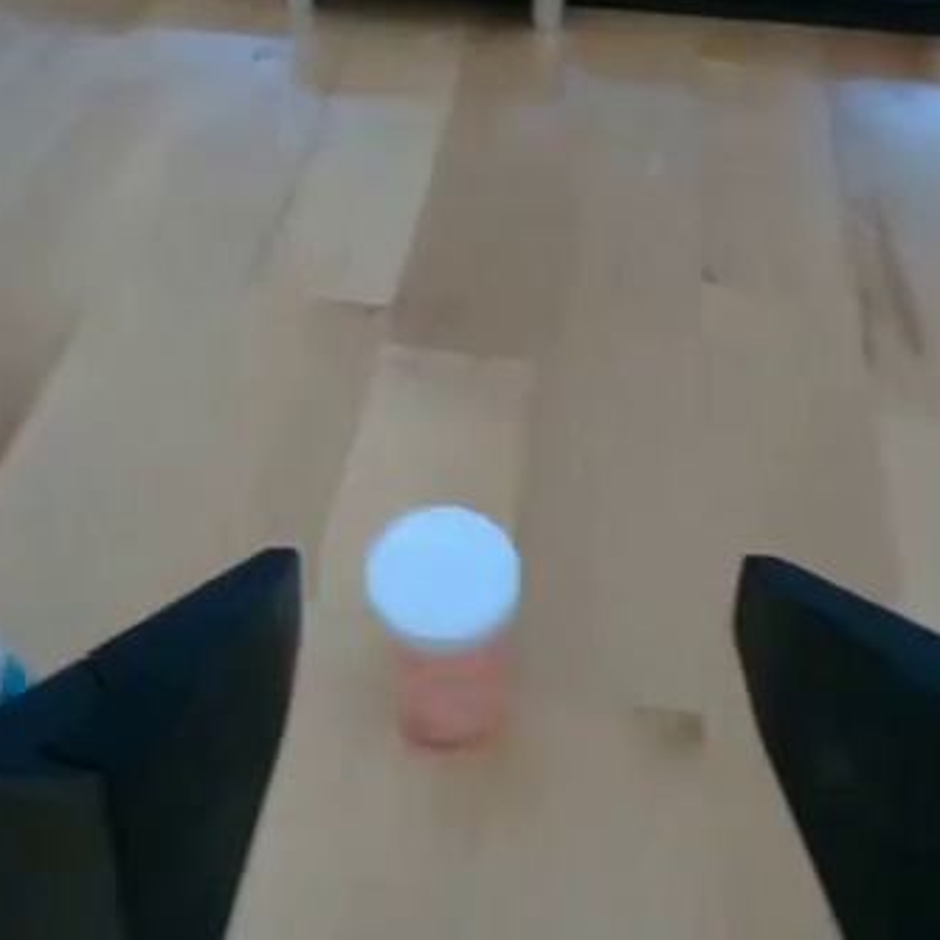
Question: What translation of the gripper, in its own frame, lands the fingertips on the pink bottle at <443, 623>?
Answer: 1.0 cm left / 2.6 cm down / 3.8 cm forward

